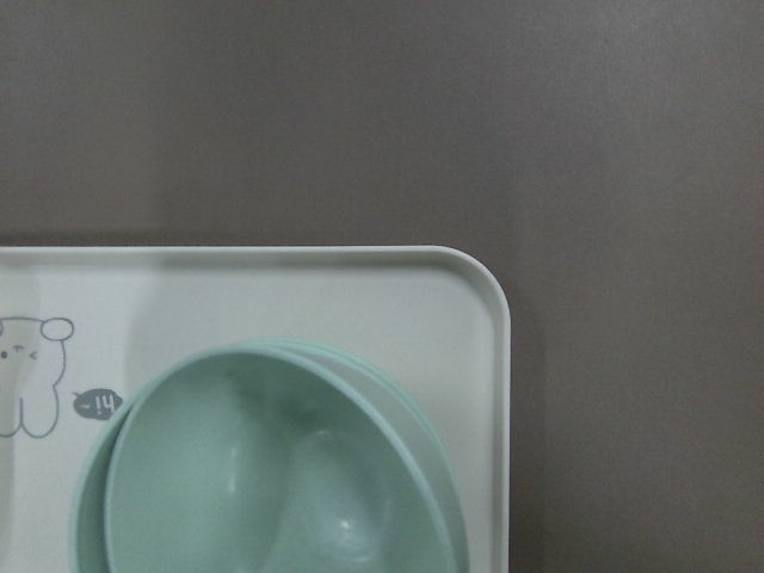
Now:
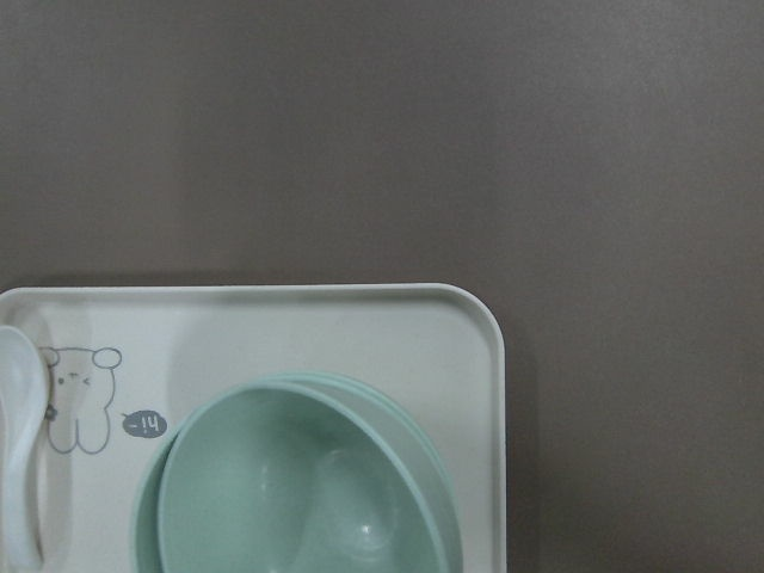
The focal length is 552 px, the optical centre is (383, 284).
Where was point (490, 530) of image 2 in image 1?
[490, 525]
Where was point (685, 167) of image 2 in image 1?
[714, 121]
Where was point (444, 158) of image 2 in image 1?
[446, 106]
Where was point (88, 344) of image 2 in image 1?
[36, 313]
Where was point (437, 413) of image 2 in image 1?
[433, 393]
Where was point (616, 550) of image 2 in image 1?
[630, 548]
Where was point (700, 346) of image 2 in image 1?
[727, 320]
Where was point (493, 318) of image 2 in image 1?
[498, 285]
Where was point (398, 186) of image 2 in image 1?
[393, 138]
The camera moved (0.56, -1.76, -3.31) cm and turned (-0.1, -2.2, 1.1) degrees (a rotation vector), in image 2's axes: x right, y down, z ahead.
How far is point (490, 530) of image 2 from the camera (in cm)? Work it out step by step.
Same point in image 1: (490, 525)
Lens distortion: small
With the camera's turn undone = (490, 525) rotated by (0.1, 2.2, -1.1) degrees = (517, 524)
Parallax in x = 517 − 490 = 27 px
Pixels from centre = 517 − 383 = 134 px
Depth = (focal length × move right − pixels from centre × move ahead) ÷ parallax = (552 × 0.56 − 134 × (-3.31)) ÷ 27 = (309.12 − (-443.54)) ÷ 27 = 752.66 ÷ 27 = 27.9 cm
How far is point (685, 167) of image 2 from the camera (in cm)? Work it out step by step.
Same point in image 1: (714, 121)
Lens distortion: small
With the camera's turn undone = (714, 121) rotated by (0.1, 2.2, -1.1) degrees = (740, 109)
Parallax in y = 109 − 167 = -58 px
Pixels from centre = 109 − 284 = -175 px
Depth = (focal length × move down − pixels from centre × move ahead) ÷ parallax = (552 × (-1.76) − (-175) × (-3.31)) ÷ (-58) = (-971.52 − 579.25) ÷ (-58) = -1550.77 ÷ (-58) = 26.7 cm
